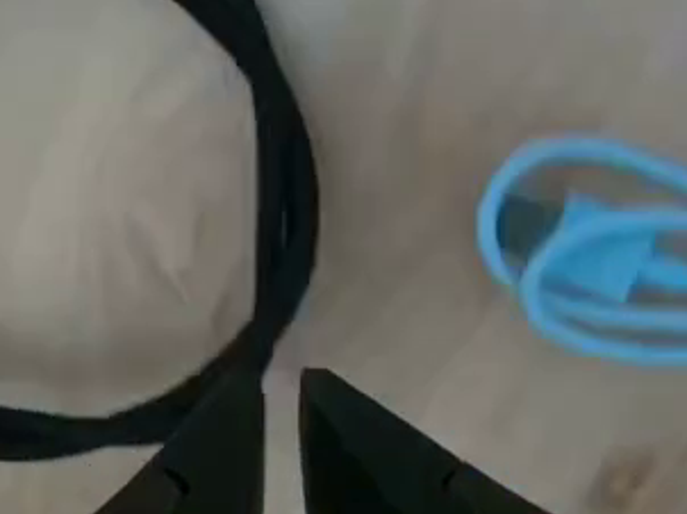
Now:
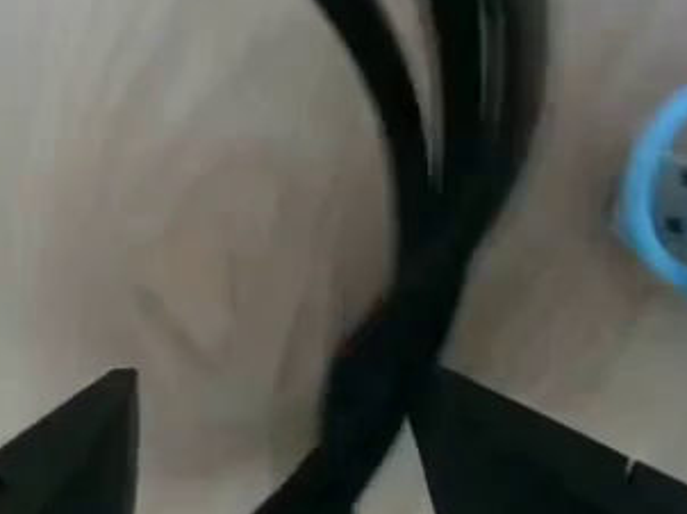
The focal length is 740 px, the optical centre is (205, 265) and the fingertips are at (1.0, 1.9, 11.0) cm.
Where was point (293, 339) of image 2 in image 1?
[233, 279]
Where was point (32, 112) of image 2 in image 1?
[62, 94]
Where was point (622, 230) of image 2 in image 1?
[476, 242]
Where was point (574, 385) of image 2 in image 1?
[434, 356]
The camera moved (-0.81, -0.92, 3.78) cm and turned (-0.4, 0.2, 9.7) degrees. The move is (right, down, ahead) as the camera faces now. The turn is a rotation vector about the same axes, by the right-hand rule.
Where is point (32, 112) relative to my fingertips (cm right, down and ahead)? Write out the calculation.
In image 1: (62, 94)
Lens distortion: small
Corrected for the turn = (62, 94) rotated by (0.4, -0.2, -9.7) degrees = (32, 115)
Disparity in y = 115 - 112 = 3 px, too small to triangulate
Depth ≈ 10.8 cm
Right of the camera = (x - centre x) * depth / focal length = (32 - 205) * 10.8 / 740 = -2.5 cm
Down from the camera = (y - centre y) * depth / focal length = (112 - 265) * 10.8 / 740 = -2.2 cm
From the fingertips = (right, down, depth) - fingertips = (-2.5, -2.2, 10.8) - (1.0, 1.9, 11.0) = (-3.5, -4.1, -0.2) cm
Would the fingertips close on that exact spot? no
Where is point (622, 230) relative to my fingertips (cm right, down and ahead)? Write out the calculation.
In image 1: (476, 242)
Lens distortion: small
Corrected for the turn = (476, 242) rotated by (0.4, -0.2, -9.7) degrees = (465, 192)
Disparity in x = 465 - 622 = -157 px
Pixels from centre = 465 - 205 = 260 px
Depth = (focal length * move right - pixels from centre * move ahead) / disparity = (740 * (-0.81) - 260 * 3.78) / (-157) = (-599.4 - 982.8) / (-157) = -1582.2 / (-157) = 10.1 cm
Right of the camera = (x - centre x) * depth / focal length = (622 - 205) * 10.1 / 740 = 5.7 cm
Down from the camera = (y - centre y) * depth / focal length = (230 - 265) * 10.1 / 740 = -0.5 cm
From the fingertips = (right, down, depth) - fingertips = (5.7, -0.5, 10.1) - (1.0, 1.9, 11.0) = (4.7, -2.4, -0.9) cm
Would the fingertips close on that exact spot? no
